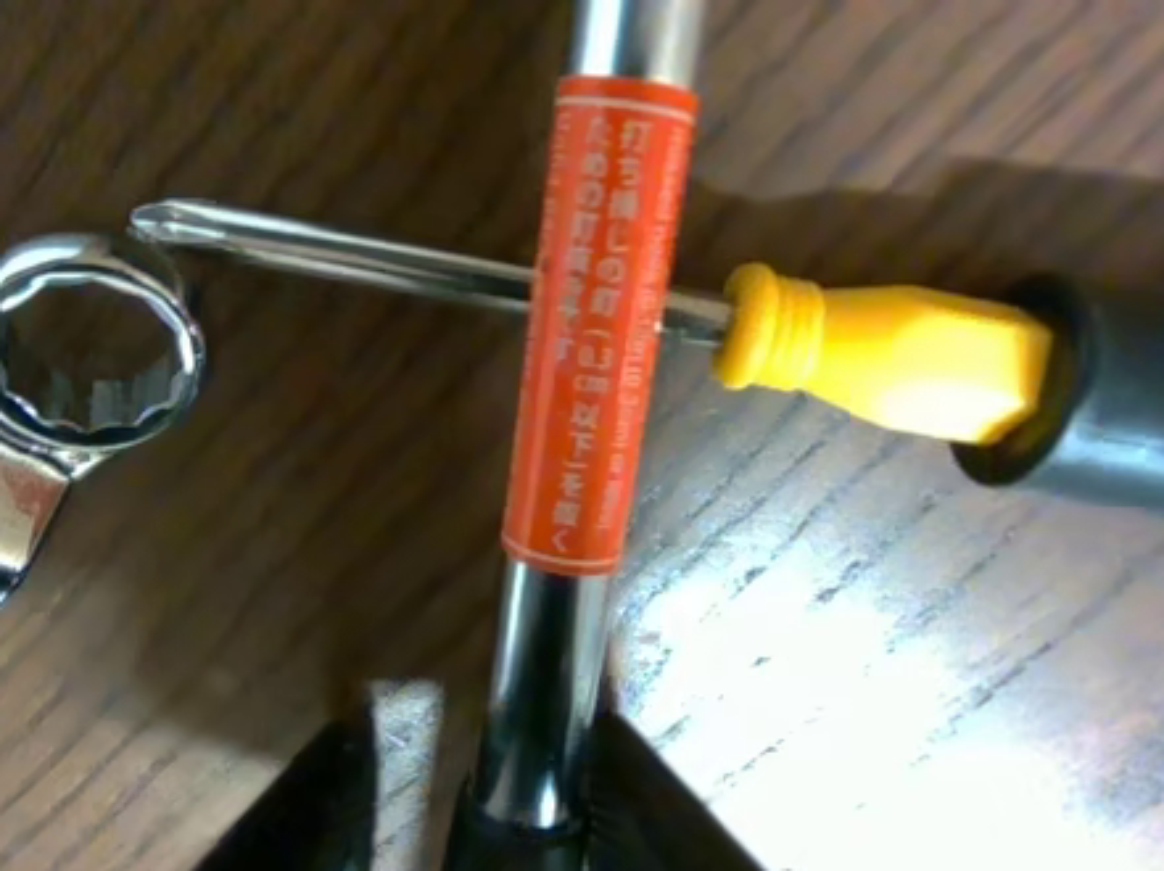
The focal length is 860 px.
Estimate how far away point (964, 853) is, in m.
0.101
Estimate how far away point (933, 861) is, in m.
0.102
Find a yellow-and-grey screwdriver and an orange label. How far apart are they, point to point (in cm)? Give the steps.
Yellow-and-grey screwdriver: pixel (893, 357), depth ≈ 6.6 cm
Orange label: pixel (595, 315), depth ≈ 6.4 cm
Gap across the image ≈ 2.3 cm
Depth gap = 6.6 - 6.4 = 0.2 cm
Total distance = √(gap across the image² + depth gap²) = √(2.3² + 0.2²) = 2.3 cm
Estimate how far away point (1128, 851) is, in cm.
10.1
